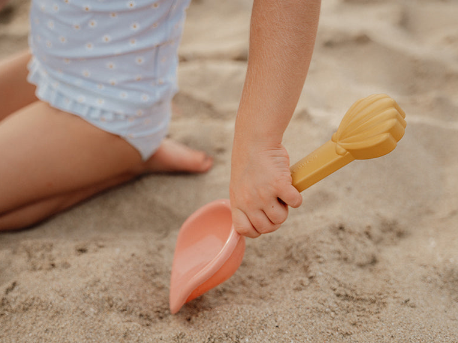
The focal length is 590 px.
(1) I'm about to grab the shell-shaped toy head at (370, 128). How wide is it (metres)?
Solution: 0.05 metres
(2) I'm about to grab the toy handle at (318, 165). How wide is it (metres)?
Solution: 0.02 metres
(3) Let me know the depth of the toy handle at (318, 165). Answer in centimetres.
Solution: 41 centimetres
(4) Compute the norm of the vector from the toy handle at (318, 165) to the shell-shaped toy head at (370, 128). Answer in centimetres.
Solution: 5 centimetres
